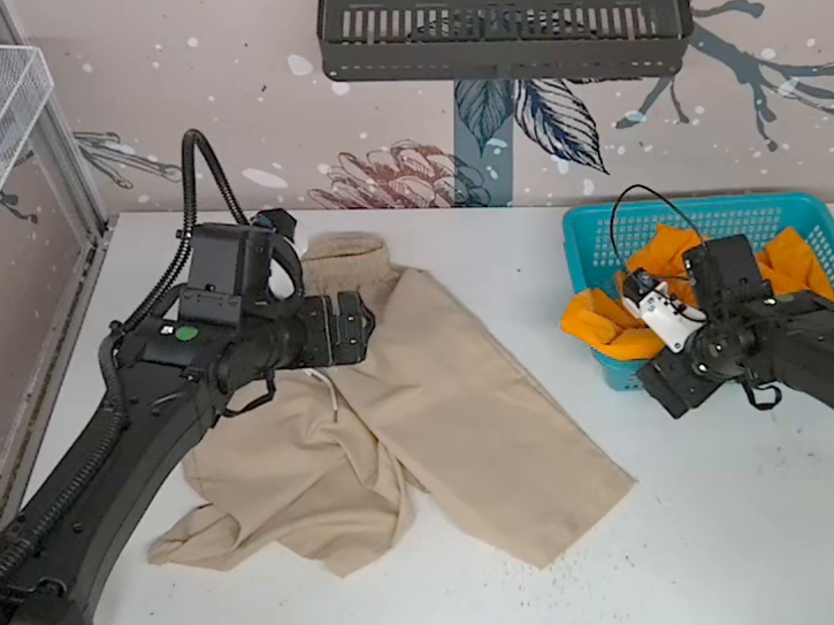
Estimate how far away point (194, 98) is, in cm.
111.3
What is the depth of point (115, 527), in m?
0.495
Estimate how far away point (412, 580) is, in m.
0.891
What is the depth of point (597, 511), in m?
0.931
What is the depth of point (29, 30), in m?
1.029
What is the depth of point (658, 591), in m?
0.882
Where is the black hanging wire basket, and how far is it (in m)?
(375, 25), 0.951 m
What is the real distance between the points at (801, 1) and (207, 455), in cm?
89.2
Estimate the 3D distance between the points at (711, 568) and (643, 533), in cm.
7.7
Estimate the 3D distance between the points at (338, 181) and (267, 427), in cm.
40.8
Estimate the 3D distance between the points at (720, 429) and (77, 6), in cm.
91.7
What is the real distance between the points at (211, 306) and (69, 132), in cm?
64.9
